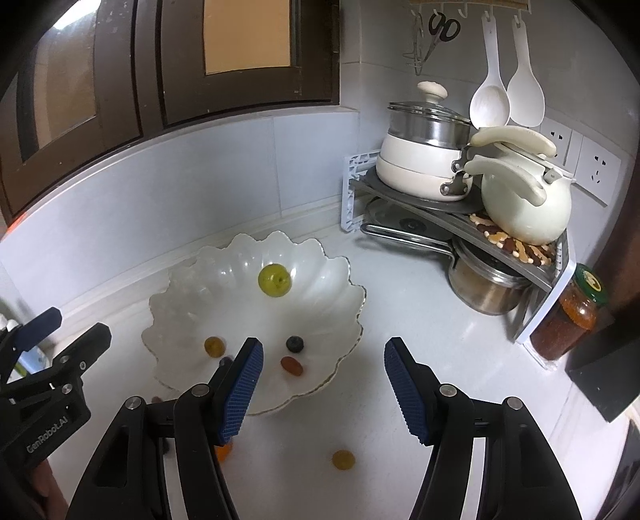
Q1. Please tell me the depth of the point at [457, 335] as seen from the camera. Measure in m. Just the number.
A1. 0.319

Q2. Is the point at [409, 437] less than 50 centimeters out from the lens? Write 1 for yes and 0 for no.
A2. 1

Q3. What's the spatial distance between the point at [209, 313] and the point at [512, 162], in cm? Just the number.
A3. 47.8

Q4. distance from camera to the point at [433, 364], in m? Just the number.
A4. 0.287

